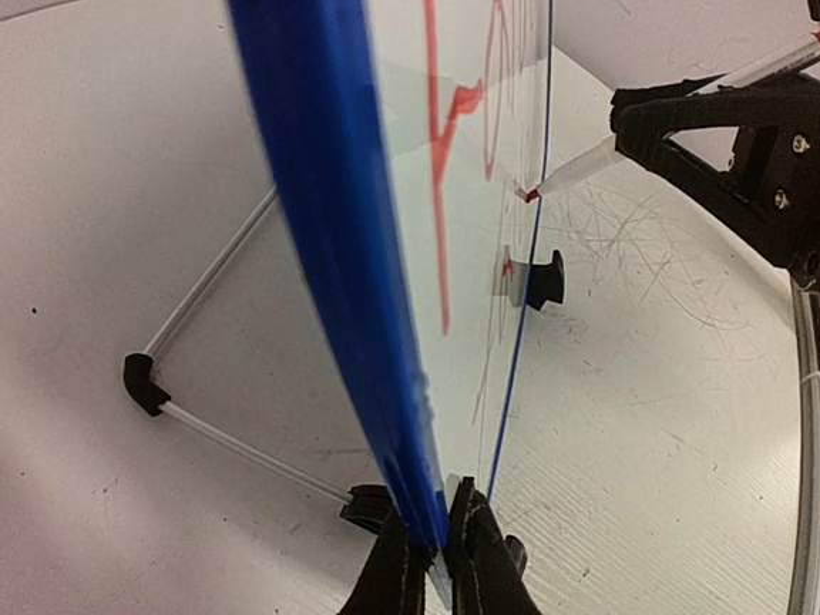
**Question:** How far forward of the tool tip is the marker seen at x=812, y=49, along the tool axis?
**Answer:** Close to 8.0 cm.

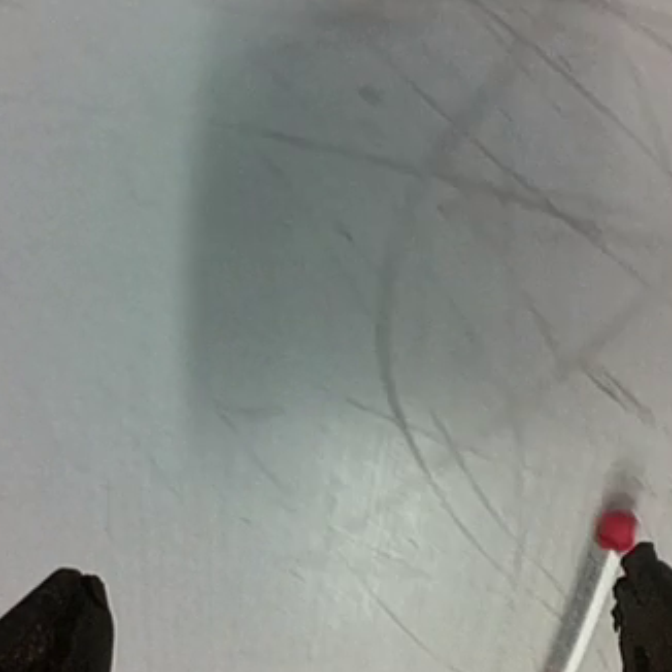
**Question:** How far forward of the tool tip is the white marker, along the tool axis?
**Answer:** Close to 5.7 cm.

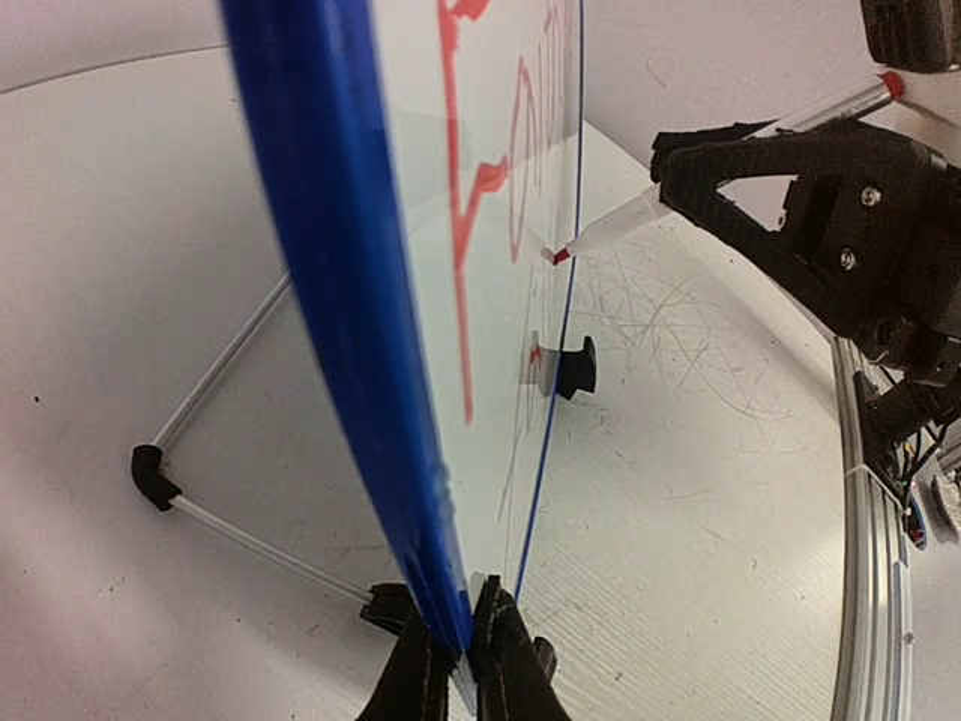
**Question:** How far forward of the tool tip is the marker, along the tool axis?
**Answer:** Close to 7.0 cm.

